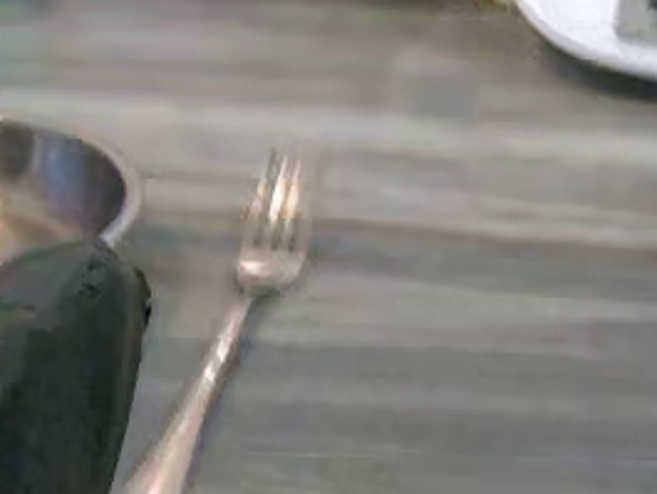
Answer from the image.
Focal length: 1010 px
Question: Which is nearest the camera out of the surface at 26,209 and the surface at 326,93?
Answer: The surface at 26,209 is the nearer one.

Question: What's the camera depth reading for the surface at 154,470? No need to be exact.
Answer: Its depth is about 242 millimetres.

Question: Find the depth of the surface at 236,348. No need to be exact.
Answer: Somewhere near 291 millimetres.

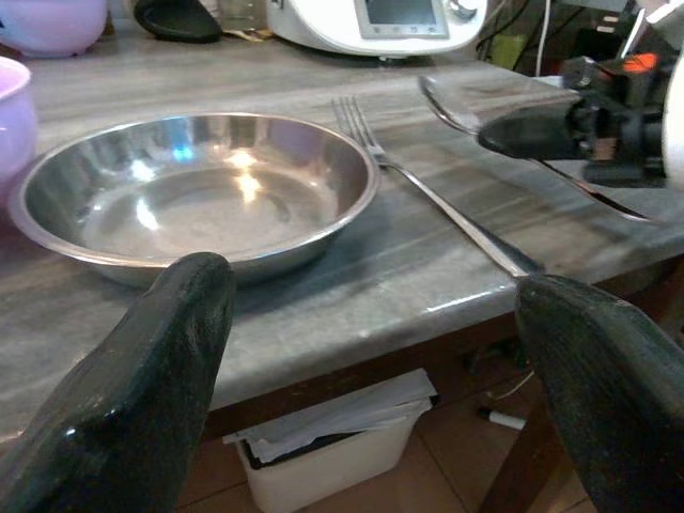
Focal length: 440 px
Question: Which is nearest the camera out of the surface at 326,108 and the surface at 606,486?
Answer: The surface at 606,486 is the nearer one.

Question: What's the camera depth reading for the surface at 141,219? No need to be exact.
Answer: Its depth is about 213 millimetres.

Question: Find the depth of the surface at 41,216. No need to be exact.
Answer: Somewhere near 176 millimetres.

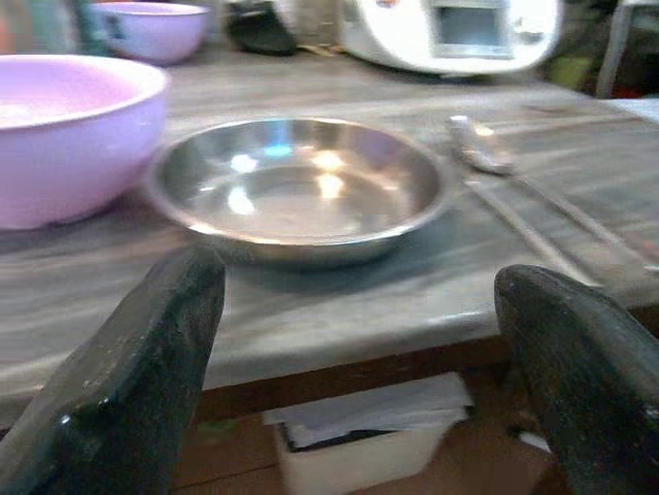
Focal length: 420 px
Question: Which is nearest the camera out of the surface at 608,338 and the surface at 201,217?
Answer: The surface at 608,338 is the nearer one.

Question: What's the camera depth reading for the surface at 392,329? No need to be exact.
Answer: Its depth is about 169 millimetres.

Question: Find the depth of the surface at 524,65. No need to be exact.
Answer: Somewhere near 524 millimetres.

